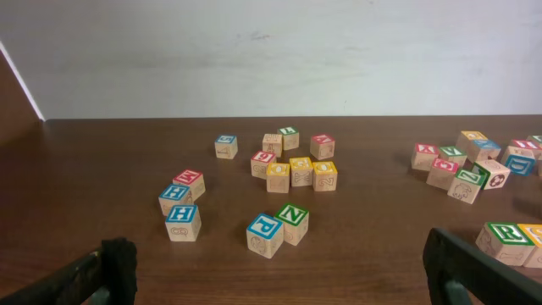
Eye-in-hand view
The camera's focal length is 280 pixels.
width of the blue-faced cube seen at (266, 228): 4.2cm
the red-faced cube seen at (443, 170)–the green-faced cube seen at (292, 214) distance: 23.0cm
